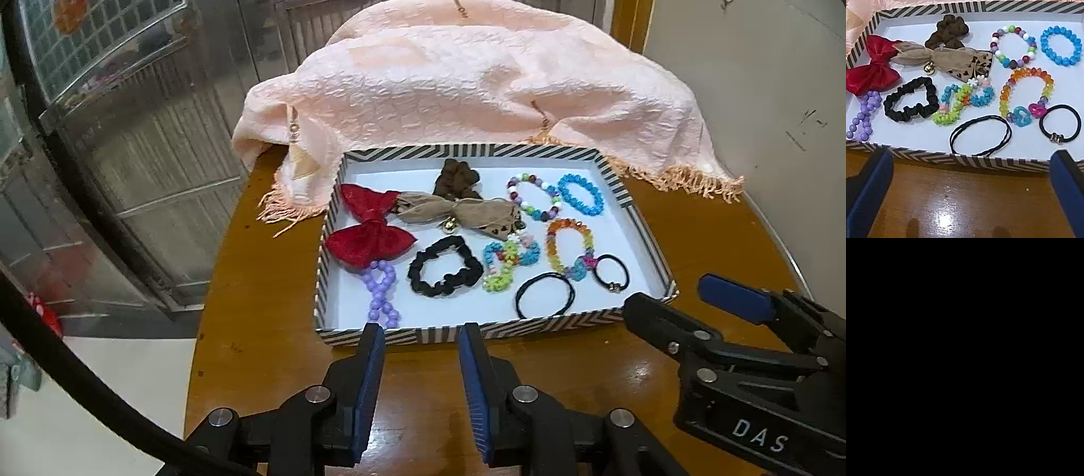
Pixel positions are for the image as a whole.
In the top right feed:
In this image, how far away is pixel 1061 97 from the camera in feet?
0.89

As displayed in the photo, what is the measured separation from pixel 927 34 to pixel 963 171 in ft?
0.72

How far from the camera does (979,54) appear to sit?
31.7cm

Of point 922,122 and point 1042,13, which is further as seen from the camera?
point 1042,13

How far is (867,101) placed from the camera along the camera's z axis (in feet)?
1.06

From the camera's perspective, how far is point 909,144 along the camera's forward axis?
0.28m

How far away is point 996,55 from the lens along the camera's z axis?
0.32 metres

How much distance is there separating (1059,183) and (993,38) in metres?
0.27

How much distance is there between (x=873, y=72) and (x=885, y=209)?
17.8cm

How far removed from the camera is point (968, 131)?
0.904ft

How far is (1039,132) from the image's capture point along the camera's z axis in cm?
25.8

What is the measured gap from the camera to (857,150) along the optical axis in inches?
11.58

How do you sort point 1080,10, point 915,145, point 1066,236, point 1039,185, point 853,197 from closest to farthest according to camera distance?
point 853,197 < point 1066,236 < point 1039,185 < point 915,145 < point 1080,10

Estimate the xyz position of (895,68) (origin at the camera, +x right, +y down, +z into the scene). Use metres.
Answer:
(-0.098, -0.069, 0.346)

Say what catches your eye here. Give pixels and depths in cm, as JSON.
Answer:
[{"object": "black scrunchie", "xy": [910, 102], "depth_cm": 31.2}, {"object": "red bow", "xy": [874, 66], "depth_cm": 33.2}]

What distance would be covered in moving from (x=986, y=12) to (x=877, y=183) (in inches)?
12.34

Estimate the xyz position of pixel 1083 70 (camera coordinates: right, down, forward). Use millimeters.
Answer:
(144, -56, 284)
